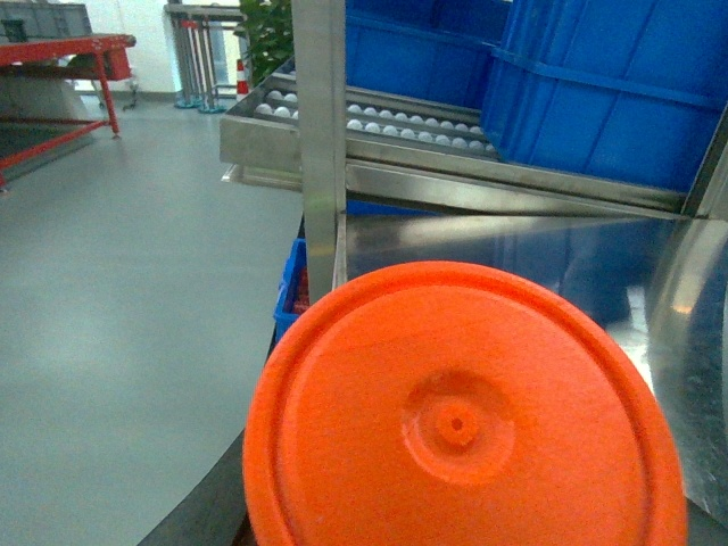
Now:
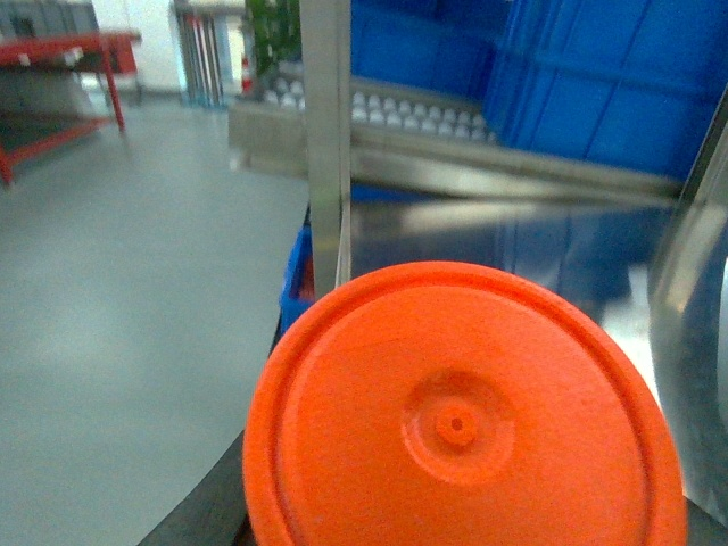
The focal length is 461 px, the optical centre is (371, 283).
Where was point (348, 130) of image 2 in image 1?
[343, 140]
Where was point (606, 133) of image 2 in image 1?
[606, 144]
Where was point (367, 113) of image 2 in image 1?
[363, 123]
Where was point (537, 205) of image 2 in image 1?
[537, 219]
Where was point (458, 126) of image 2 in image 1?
[456, 138]
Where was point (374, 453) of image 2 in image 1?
moved
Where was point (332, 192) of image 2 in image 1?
[327, 203]
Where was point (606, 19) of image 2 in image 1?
[606, 30]
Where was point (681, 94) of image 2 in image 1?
[682, 106]
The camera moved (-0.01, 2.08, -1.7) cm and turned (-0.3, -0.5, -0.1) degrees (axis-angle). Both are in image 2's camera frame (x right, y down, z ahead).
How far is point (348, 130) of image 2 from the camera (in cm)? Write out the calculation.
Match in image 1: (343, 140)
Lens distortion: small
Without the rotation = (343, 140) rotated by (0.3, 0.5, 0.1) degrees = (347, 137)
Parallax in y = 137 - 130 = 7 px, too small to triangulate
Depth: about 68.9 cm
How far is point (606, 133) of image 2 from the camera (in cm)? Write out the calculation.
Match in image 1: (606, 144)
Lens distortion: small
Without the rotation = (606, 144) rotated by (0.3, 0.5, 0.1) degrees = (612, 141)
Parallax in y = 141 - 133 = 8 px, too small to triangulate
Depth: about 78.2 cm
